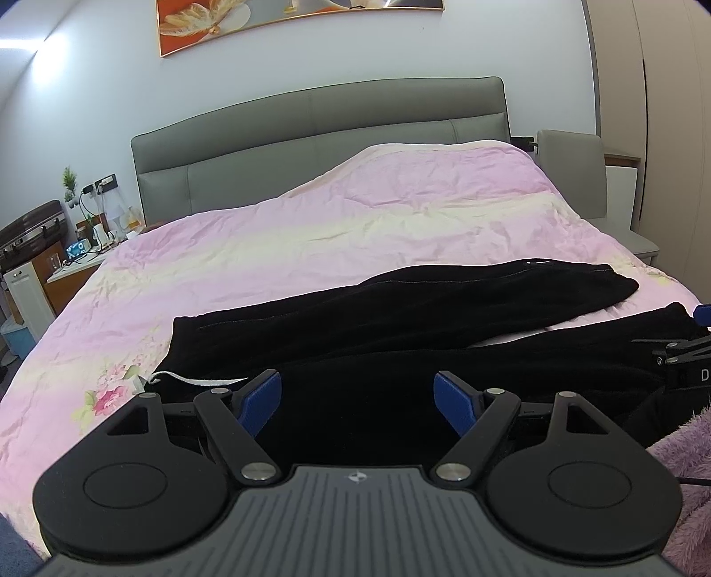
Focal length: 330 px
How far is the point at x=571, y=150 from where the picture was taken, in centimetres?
The point at x=571, y=150 has a depth from the camera of 127.0 centimetres.
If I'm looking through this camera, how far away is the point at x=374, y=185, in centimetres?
From the viewpoint of this photo, the point at x=374, y=185 is 107.1 centimetres away.
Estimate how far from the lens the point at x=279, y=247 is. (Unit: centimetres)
The point at x=279, y=247 lies at roughly 78.5 centimetres from the camera.
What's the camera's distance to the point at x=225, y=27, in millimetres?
The z-distance from the camera to the point at x=225, y=27 is 1110 millimetres.
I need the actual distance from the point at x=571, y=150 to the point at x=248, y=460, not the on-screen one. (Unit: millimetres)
The segment joining the point at x=571, y=150 and the point at x=248, y=460 has a length of 1774 millimetres.
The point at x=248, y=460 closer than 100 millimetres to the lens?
yes
